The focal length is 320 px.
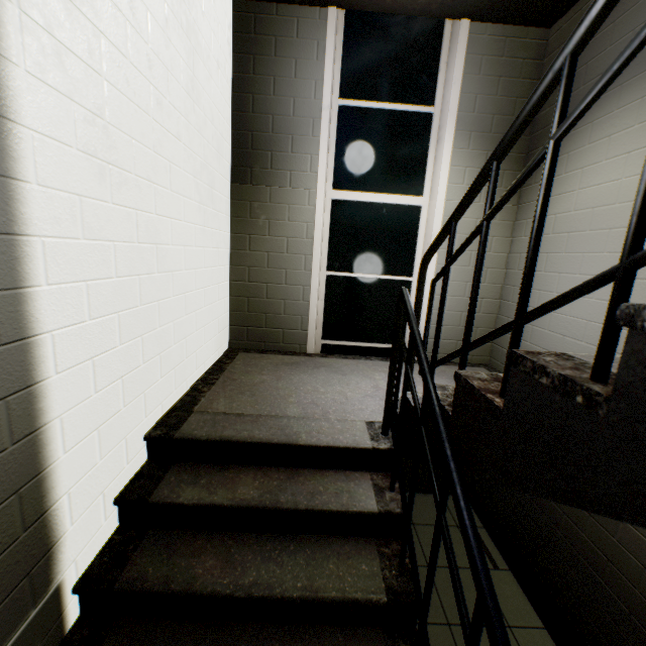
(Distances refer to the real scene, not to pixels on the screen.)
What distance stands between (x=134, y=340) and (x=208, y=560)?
1.15 m

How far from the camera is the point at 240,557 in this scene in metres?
1.55

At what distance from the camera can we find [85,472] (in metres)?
1.41

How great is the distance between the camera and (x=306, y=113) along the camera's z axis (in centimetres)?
319

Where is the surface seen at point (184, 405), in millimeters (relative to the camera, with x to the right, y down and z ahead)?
(-975, 578, 2270)

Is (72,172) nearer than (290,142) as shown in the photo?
Yes

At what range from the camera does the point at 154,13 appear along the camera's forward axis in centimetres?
171

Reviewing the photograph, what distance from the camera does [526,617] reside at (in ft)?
8.91

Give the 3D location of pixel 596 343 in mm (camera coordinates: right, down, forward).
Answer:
(1985, 150, 2348)

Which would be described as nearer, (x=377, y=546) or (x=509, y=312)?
(x=377, y=546)

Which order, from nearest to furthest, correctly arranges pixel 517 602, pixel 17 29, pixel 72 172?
pixel 17 29
pixel 72 172
pixel 517 602

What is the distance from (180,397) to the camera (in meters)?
2.38

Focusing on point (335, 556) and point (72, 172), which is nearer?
point (72, 172)

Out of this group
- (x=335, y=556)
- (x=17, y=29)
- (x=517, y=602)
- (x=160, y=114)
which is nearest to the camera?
(x=17, y=29)

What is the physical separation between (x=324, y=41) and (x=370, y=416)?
3441 millimetres

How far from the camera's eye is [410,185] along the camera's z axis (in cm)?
352

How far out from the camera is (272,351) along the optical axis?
363 centimetres

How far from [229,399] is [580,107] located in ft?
7.75

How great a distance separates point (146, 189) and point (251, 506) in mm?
1763

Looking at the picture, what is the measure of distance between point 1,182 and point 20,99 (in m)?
0.28

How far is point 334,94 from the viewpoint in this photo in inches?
130

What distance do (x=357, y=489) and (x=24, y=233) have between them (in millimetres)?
1856

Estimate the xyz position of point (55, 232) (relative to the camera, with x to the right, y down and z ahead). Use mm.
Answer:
(-962, -324, 1159)
